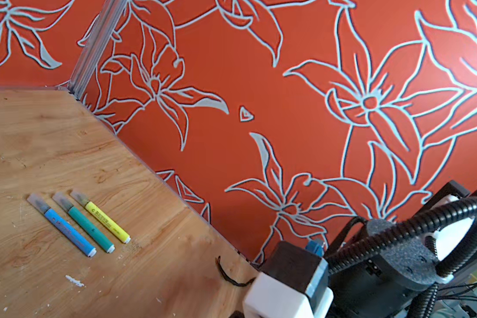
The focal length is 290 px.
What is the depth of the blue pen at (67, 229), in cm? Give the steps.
Actual size ≈ 13.8 cm
Opposite edges: (30, 195), (94, 254)
Apparent size = √((94 - 30)² + (254 - 195)²) = 87 px
Distance = focal length × actual size / apparent size = 290 × 13.8 / 87 = 46.0 cm
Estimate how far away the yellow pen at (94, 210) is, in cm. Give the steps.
Actual size ≈ 13.8 cm
Opposite edges: (72, 190), (129, 242)
Apparent size = √((129 - 72)² + (242 - 190)²) = 77 px
Distance = focal length × actual size / apparent size = 290 × 13.8 / 77 = 52.0 cm
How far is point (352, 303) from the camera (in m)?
0.230
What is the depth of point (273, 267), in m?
0.170
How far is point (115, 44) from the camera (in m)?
0.810
